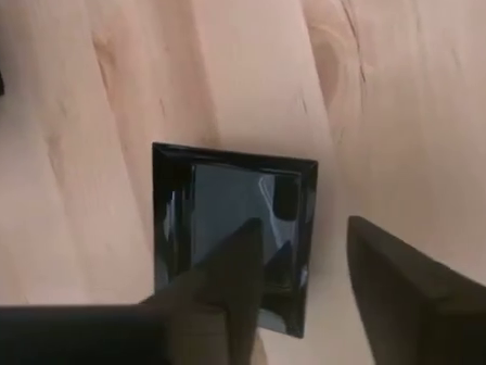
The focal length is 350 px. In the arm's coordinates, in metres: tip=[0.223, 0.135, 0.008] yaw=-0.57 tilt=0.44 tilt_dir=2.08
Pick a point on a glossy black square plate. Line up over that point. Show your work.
Glossy black square plate: at (219, 189)
Going straight down, the gripper lands at: (317, 223)
Offset right in the picture ≈ -0.035 m
Offset up in the picture ≈ 0.010 m
Picture right, in the arm's axes = (cos(yaw), sin(yaw)) = (cos(-0.57), sin(-0.57)) = (0.842, -0.540)
Picture up, in the arm's axes = (-sin(yaw), cos(yaw)) = (0.540, 0.842)
Move = offset right * picture right + offset up * picture up = -0.035 * (0.842, -0.540) + 0.010 * (0.540, 0.842) = (-0.024, 0.027) m
New position = tip + move = (0.223, 0.135) + (-0.024, 0.027) = (0.199, 0.162) m
Distance to move = sqrt((-0.024)^2 + 0.027^2) = 0.036 m
Lined up already (within 0.02 m)? 0.036 >= 0.02, so no
